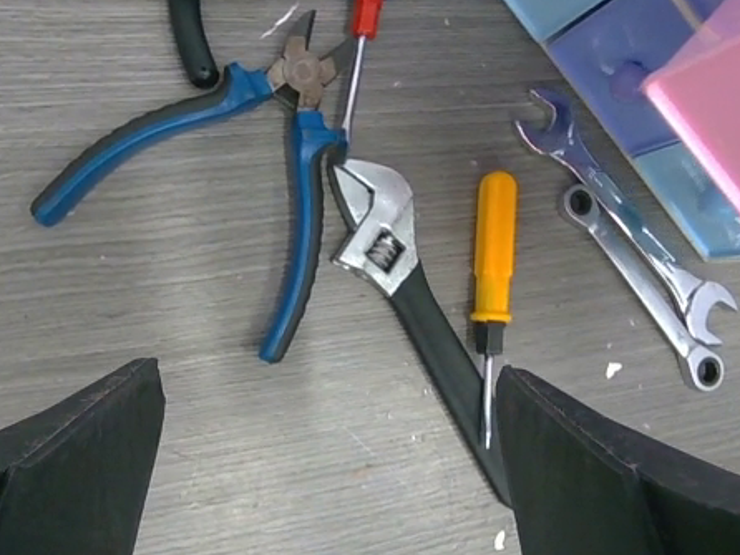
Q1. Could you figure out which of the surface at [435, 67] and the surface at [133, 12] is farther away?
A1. I think the surface at [435, 67].

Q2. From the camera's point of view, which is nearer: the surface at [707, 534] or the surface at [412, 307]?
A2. It looks like the surface at [707, 534] is nearer.

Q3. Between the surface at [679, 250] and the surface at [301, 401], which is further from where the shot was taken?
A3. The surface at [679, 250] is further away.

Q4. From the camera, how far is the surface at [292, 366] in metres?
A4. I'd say 0.292 meters.

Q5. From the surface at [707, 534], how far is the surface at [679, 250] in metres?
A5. Approximately 0.330 meters.

